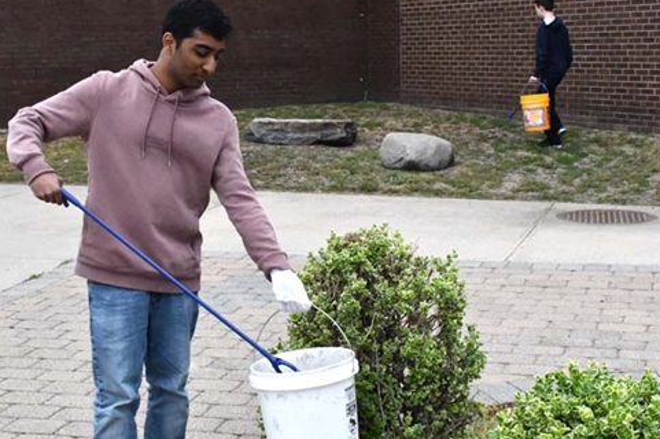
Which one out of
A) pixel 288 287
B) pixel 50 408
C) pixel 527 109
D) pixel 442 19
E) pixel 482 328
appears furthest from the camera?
pixel 442 19

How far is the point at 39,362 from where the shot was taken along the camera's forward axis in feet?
19.2

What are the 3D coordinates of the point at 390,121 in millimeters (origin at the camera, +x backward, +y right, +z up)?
(-14905, 838, 1362)

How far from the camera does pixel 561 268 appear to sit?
7834 mm

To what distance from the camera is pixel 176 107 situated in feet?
11.8

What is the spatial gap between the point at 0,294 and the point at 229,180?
4.24m

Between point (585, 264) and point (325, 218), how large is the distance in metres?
2.68

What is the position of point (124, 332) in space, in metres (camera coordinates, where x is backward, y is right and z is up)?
(-3.55, -0.69, -0.38)

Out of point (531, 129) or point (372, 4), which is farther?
point (372, 4)

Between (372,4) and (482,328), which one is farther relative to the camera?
(372,4)

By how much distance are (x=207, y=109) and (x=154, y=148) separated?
245mm

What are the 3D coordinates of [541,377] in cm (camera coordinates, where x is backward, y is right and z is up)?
(-279, 55, -41)

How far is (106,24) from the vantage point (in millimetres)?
15484

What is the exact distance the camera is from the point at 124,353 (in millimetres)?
3549

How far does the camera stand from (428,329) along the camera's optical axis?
3696 millimetres

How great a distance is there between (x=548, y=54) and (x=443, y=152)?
1.90m

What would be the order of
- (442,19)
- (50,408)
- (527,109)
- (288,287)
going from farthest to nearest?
(442,19), (527,109), (50,408), (288,287)

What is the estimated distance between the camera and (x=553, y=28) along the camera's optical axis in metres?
12.6

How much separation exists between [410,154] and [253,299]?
5141 millimetres

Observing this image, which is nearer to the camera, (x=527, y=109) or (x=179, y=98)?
(x=179, y=98)

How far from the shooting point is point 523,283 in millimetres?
7446

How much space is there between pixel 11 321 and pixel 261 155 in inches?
252

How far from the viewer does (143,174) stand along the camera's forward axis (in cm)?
356
